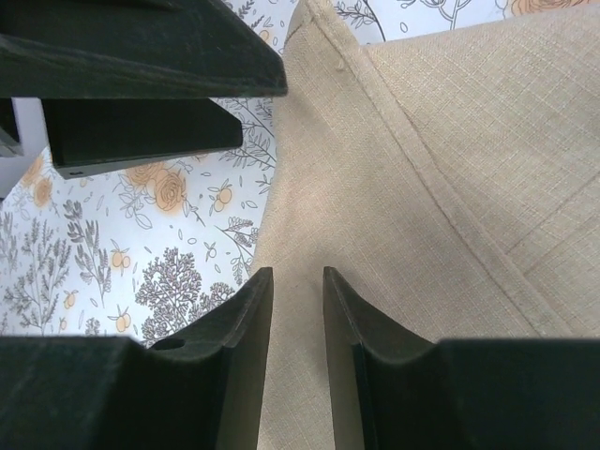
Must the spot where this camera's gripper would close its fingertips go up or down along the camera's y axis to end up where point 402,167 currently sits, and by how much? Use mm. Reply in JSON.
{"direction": "up", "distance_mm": 47}

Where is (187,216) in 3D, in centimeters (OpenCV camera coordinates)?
(-7.5, -0.9, 24.5)

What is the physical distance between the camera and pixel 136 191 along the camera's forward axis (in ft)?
0.91

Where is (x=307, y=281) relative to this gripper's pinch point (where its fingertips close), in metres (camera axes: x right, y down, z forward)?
(0.005, 0.006, 0.025)

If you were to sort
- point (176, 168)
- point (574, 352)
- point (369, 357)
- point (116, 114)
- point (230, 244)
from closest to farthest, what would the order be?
point (574, 352)
point (369, 357)
point (116, 114)
point (230, 244)
point (176, 168)

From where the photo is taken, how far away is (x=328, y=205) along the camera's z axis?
0.18 meters

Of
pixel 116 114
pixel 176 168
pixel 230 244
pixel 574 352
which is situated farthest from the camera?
pixel 176 168

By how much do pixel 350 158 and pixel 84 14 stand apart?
0.12 metres

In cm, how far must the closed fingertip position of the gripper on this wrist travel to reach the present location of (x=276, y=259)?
3.1

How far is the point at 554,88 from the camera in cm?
14.0

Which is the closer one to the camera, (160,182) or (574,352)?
(574,352)

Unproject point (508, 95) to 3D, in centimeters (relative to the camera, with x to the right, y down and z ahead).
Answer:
(8.4, -5.4, 14.7)

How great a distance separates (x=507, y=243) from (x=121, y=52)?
15.0 centimetres

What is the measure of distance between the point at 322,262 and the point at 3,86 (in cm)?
12.9

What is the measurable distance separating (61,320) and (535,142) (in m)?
0.34

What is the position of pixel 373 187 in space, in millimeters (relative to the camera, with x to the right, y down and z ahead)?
(34, -19, 169)

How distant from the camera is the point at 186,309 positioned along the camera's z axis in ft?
0.76

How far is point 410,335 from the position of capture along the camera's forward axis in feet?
0.27

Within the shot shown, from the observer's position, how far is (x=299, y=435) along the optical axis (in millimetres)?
160

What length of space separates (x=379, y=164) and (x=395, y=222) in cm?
2.8

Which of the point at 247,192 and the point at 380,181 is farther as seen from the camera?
the point at 247,192

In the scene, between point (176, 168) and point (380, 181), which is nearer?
point (380, 181)

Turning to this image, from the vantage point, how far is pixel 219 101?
24.9 centimetres

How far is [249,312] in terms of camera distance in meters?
0.10

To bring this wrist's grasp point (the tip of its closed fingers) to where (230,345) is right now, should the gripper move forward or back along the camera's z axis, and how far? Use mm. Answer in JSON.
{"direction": "back", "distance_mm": 76}

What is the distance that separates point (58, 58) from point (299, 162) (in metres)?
0.12

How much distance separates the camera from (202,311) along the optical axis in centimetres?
22.5
